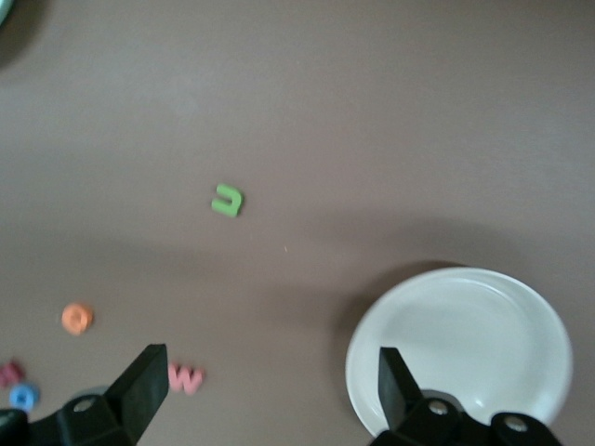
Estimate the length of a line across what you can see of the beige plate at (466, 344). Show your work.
Actual size ≈ 19.6 cm
Opposite edges: (346, 355), (569, 341)
Size in the image = sqrt((569 - 346)^2 + (355 - 341)^2) = 223 px
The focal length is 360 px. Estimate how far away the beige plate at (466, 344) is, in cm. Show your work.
Depth = focal length * actual size / size in the image = 360 * 19.6 / 223 = 31.6 cm
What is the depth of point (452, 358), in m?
0.342
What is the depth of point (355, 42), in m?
0.299
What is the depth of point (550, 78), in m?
0.298
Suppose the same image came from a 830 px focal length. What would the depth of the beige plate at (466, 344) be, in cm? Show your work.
Depth = focal length * actual size / size in the image = 830 * 19.6 / 223 = 73.0 cm
